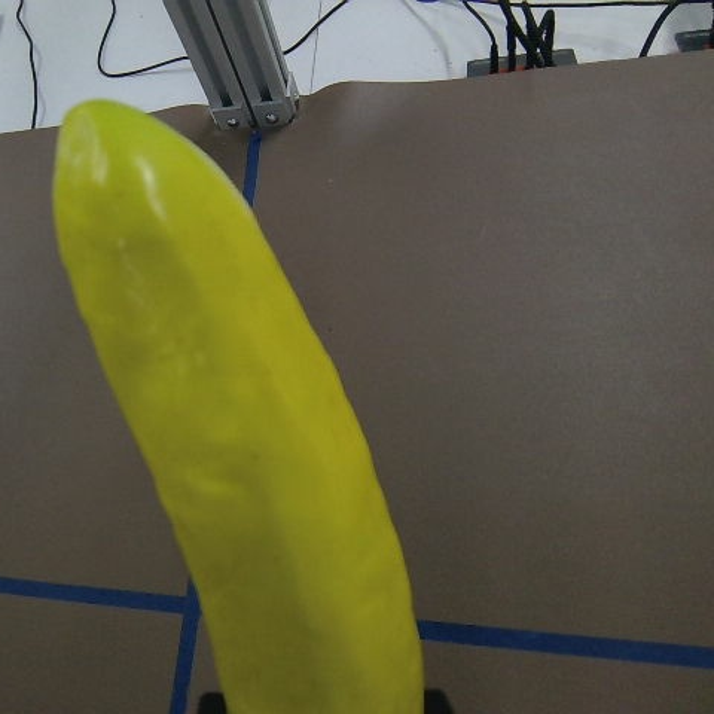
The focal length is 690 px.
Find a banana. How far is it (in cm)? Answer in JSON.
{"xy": [220, 371], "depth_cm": 11.7}
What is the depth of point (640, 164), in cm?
45.5
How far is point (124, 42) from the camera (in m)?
0.826
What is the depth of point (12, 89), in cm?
84.6
